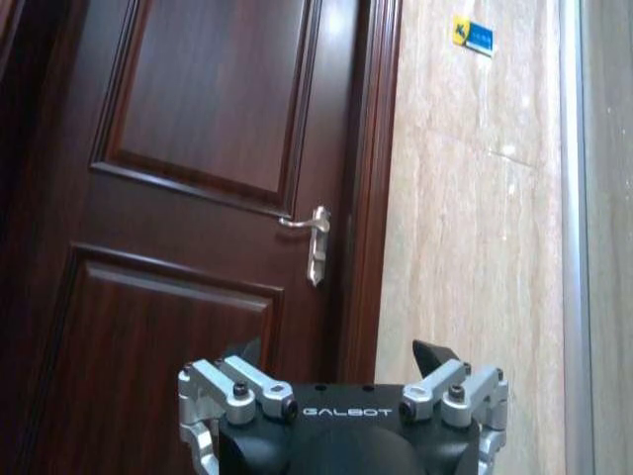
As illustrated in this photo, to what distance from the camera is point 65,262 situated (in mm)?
655

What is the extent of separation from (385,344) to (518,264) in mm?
391

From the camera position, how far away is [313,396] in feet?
0.443

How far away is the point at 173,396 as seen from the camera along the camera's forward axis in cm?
66.4

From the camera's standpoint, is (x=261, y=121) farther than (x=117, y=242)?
Yes

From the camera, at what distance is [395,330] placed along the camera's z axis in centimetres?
69.5

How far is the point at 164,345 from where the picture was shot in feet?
2.225

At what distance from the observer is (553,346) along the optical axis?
0.783m

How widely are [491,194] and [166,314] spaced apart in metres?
0.794

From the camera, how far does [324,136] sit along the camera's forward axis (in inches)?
32.76

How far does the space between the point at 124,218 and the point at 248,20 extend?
47.7 centimetres

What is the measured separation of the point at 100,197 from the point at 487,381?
77.9 cm

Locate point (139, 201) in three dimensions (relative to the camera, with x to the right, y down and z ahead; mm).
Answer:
(-397, -65, 705)

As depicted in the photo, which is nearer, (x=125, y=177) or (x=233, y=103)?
(x=125, y=177)

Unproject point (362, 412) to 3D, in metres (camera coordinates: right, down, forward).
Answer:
(0.016, 0.051, 0.127)

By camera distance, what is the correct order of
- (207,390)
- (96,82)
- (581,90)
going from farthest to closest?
1. (581,90)
2. (96,82)
3. (207,390)

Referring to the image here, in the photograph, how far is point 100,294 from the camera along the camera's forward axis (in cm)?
66.2

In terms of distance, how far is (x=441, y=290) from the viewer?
2.413 ft

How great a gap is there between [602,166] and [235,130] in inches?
39.72

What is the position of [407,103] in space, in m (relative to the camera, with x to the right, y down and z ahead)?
(0.213, -0.252, 0.788)

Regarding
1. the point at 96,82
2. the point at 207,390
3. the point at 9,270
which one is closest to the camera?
the point at 207,390

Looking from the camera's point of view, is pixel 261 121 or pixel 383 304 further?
pixel 261 121

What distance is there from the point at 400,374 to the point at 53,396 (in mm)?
686
